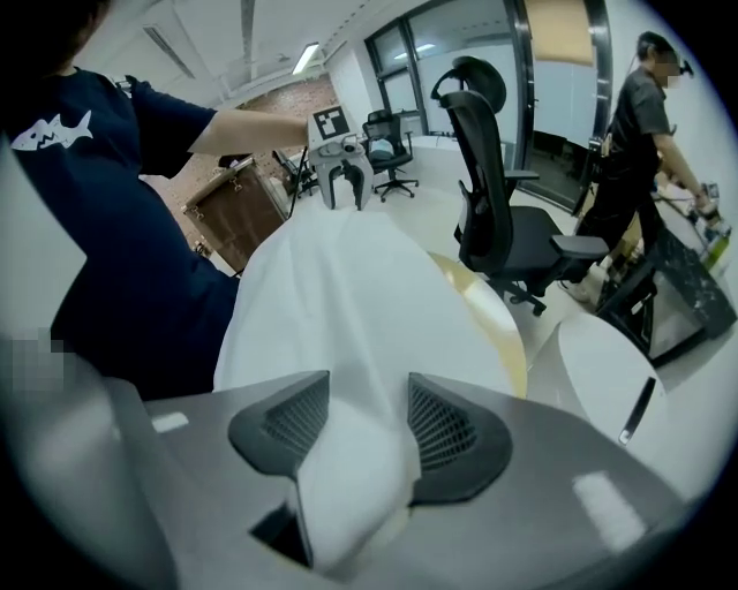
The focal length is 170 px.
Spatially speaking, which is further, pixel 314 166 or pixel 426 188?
pixel 426 188

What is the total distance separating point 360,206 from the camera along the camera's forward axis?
319 mm

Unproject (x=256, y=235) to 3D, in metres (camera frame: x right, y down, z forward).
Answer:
(-0.581, -0.273, 0.783)

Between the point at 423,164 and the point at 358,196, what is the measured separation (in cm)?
233.2

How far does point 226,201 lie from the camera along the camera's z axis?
0.61 meters

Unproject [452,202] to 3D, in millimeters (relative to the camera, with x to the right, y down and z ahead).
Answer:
(965, -1010, 1799)

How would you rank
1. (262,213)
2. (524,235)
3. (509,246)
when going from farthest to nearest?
(262,213) → (524,235) → (509,246)

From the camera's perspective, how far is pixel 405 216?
72.65 inches

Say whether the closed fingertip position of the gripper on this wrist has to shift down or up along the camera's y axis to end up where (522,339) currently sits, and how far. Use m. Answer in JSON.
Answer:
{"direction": "down", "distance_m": 0.247}

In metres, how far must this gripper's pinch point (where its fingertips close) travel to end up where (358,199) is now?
0.30

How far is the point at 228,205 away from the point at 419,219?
1662mm

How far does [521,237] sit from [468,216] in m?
0.28

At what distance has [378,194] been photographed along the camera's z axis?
7.703 feet

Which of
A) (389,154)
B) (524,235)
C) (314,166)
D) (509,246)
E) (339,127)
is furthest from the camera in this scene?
(389,154)

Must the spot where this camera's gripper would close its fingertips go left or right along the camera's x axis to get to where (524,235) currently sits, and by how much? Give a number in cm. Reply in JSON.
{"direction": "right", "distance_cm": 69.5}

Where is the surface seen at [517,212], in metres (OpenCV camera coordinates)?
(0.771, -0.399, 0.707)

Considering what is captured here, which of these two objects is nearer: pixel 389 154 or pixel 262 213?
pixel 262 213

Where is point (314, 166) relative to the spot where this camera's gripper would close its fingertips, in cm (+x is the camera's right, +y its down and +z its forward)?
(-9.7, -28.1, 17.1)

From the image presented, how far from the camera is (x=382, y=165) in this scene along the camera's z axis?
1.85 meters

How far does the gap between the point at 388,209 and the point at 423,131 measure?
183.0cm

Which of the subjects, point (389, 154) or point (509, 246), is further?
point (389, 154)

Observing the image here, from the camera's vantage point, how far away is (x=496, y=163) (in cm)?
30.3

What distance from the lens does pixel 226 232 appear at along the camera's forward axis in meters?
0.69

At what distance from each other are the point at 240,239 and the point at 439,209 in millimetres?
1883

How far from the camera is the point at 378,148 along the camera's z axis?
5.927 feet

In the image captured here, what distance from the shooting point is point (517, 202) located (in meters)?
1.55

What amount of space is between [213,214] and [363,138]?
2.33m
